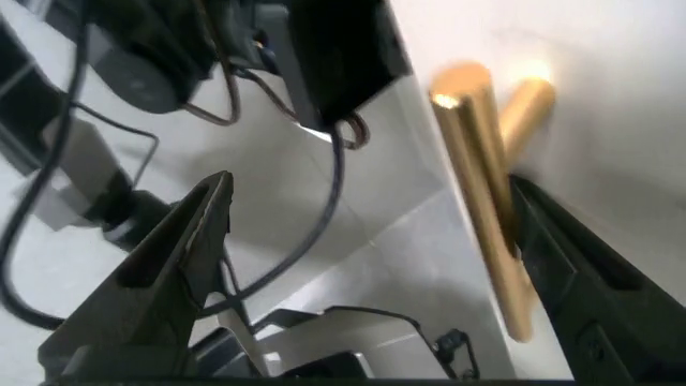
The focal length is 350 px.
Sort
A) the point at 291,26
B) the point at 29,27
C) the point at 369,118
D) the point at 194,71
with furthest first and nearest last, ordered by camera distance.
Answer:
the point at 369,118
the point at 29,27
the point at 194,71
the point at 291,26

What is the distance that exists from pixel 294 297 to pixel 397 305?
31.4 centimetres

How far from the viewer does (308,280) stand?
0.96 m

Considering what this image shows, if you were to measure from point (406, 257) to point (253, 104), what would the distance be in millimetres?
507

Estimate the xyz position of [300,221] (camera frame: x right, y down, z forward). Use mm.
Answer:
(-100, 67, 812)

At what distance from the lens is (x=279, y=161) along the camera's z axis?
0.69 meters

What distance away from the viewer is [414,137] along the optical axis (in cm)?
73.0

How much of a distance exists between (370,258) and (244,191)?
376mm

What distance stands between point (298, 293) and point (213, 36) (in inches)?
34.52

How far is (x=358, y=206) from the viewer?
2.656ft

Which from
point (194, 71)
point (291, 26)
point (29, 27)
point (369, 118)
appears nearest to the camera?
point (291, 26)

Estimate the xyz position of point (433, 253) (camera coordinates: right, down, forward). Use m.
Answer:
(0.210, 0.143, 0.821)

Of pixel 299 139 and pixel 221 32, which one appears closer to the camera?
pixel 221 32

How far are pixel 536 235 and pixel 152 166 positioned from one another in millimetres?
665

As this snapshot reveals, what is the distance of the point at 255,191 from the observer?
721 mm

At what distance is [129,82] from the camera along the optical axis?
181 mm

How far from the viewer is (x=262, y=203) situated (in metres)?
0.74

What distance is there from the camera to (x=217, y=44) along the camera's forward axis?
0.17 m

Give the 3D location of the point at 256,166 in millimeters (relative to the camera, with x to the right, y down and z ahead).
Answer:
(-170, -51, 683)

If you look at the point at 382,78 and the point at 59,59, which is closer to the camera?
the point at 382,78

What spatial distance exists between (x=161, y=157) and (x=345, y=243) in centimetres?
47.7

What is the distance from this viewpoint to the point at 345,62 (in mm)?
142

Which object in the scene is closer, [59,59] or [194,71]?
[194,71]
